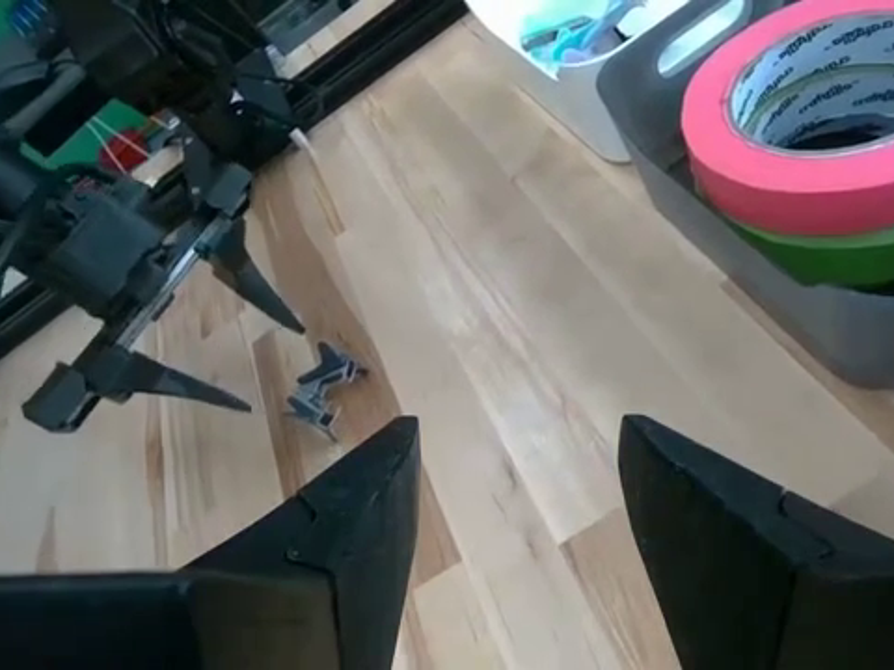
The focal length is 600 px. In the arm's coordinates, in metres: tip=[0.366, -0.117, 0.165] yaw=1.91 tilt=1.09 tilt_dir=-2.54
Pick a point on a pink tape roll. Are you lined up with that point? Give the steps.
Pink tape roll: pixel (852, 93)
Spot straight below the gripper: (699, 633)
Gap right in the picture ≈ 0.125 m
Gap up in the picture ≈ 0.206 m
Picture right, in the arm's axes = (cos(yaw), sin(yaw)) = (cos(1.91), sin(1.91)) = (-0.333, 0.943)
Picture up, in the arm's axes = (-sin(yaw), cos(yaw)) = (-0.943, -0.333)
Move = gap right × picture right + gap up × picture up = 0.125 × (-0.333, 0.943) + 0.206 × (-0.943, -0.333) = (-0.236, 0.049) m
Goal = tip + move = (0.366, -0.117) + (-0.236, 0.049) = (0.130, -0.068) m
Distance to move = √((-0.236)² + 0.049²) = 0.241 m
Lined up (within 0.02 m)? 0.241 ≥ 0.02, so no
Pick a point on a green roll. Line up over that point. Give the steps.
Green roll: pixel (885, 255)
Spot straight below the gripper: (699, 633)
Gap right in the picture ≈ 0.103 m
Gap up in the picture ≈ 0.112 m
Picture right, in the arm's axes = (cos(yaw), sin(yaw)) = (cos(1.91), sin(1.91)) = (-0.333, 0.943)
Picture up, in the arm's axes = (-sin(yaw), cos(yaw)) = (-0.943, -0.333)
Move = gap right × picture right + gap up × picture up = 0.103 × (-0.333, 0.943) + 0.112 × (-0.943, -0.333) = (-0.140, 0.060) m
Goal = tip + move = (0.366, -0.117) + (-0.140, 0.060) = (0.226, -0.057) m
Distance to move = √((-0.140)² + 0.060²) = 0.152 m
Already lined up (within 0.02 m)? 0.152 ≥ 0.02, so no
